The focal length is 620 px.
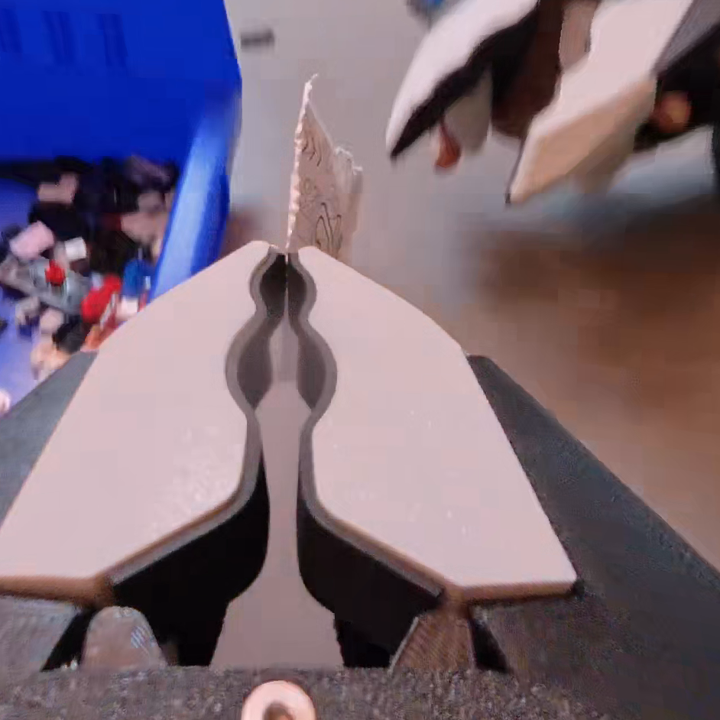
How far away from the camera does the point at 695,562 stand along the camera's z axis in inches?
2.90

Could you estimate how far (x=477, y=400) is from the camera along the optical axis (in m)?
0.090

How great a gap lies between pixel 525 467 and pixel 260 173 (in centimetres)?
26.3

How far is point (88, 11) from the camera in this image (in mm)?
235

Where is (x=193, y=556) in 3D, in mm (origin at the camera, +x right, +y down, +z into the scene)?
(-18, 21, 67)

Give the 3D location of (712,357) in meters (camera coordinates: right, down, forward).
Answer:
(0.152, -0.004, 0.292)

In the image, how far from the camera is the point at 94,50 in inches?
9.74

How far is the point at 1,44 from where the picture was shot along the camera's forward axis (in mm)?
243

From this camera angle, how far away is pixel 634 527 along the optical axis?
2.99 inches

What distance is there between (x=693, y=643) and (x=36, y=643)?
6.2 cm

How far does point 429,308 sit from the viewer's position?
27.9 centimetres

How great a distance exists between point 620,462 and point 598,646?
0.668 feet

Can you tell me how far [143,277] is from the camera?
0.246 metres

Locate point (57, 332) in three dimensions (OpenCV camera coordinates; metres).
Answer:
(-0.117, -0.011, 0.224)

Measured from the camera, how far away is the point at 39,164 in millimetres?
273
